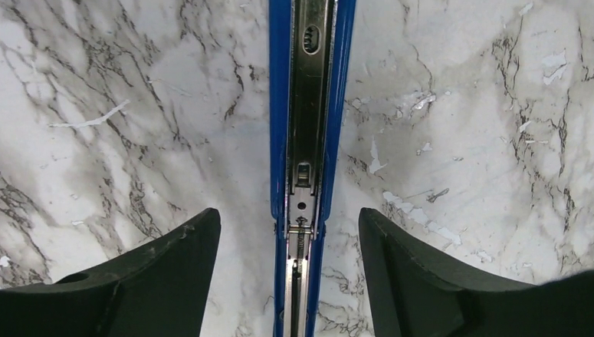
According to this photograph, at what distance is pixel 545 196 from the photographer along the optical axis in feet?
0.591

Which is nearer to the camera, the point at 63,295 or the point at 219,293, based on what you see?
the point at 63,295

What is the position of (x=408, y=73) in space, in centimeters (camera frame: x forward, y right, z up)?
(15.3, 5.2, 4.4)

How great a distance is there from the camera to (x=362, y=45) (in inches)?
5.82

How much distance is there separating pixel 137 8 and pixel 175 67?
0.088 ft

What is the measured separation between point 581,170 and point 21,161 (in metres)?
0.295

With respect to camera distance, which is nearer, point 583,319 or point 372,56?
point 583,319

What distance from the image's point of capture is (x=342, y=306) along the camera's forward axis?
215 millimetres

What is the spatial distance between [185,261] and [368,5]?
123mm

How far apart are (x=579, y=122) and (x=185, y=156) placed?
0.201 metres

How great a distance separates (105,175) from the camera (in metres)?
0.175

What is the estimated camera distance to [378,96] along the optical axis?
0.516 ft

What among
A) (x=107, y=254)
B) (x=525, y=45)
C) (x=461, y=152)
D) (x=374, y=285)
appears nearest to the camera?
(x=374, y=285)

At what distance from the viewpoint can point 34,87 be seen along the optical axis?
0.513 feet

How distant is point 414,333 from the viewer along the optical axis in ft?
0.242

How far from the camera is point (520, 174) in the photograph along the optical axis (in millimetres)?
175

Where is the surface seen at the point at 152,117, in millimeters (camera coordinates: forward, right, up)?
(162, -70, 24)

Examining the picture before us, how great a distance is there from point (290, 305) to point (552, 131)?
16.5cm

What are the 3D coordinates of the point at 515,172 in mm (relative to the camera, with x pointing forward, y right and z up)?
(174, 118, -2)

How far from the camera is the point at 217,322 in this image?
8.69 inches

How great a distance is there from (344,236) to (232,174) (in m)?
0.073

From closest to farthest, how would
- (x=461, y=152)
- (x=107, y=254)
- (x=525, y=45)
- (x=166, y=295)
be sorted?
(x=166, y=295)
(x=525, y=45)
(x=461, y=152)
(x=107, y=254)

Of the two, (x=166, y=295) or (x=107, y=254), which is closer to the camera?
(x=166, y=295)
